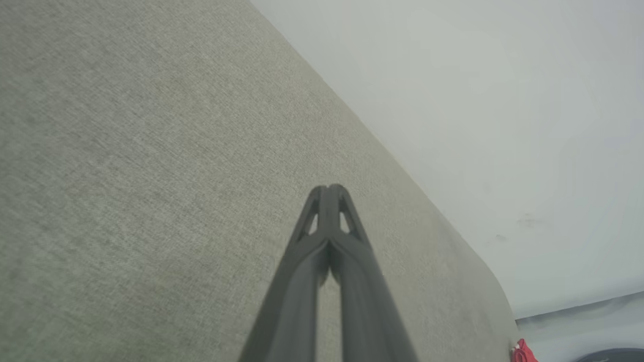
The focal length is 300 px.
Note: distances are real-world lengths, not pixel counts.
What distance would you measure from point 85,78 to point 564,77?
28.76 inches

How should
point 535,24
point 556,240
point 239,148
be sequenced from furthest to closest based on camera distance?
point 556,240
point 535,24
point 239,148

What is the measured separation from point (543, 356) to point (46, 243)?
4.619 feet

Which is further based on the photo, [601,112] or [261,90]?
[601,112]

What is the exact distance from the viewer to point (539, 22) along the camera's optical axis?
19.44 inches

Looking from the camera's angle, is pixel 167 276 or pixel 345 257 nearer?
pixel 345 257

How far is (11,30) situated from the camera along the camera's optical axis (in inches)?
6.12

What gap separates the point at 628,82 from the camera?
526 mm

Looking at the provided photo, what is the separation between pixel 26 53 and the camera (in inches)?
6.14

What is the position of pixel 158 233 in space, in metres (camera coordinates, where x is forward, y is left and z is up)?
(0.166, 0.087, -0.028)

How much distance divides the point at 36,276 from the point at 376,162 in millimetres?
354

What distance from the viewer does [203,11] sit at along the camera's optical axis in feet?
0.938

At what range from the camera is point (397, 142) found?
705mm

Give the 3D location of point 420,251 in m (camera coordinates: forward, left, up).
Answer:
(0.379, -0.126, -0.090)

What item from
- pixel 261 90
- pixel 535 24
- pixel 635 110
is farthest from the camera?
pixel 635 110

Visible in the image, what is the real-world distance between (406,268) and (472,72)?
0.444m

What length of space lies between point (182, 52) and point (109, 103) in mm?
84

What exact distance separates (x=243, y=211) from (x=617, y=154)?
2.774ft

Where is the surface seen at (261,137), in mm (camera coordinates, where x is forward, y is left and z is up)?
(258, 51, 38)

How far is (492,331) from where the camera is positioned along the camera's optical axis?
446mm

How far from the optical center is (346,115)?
0.424 m

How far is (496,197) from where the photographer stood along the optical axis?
76.2 centimetres

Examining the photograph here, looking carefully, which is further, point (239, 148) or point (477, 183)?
point (477, 183)
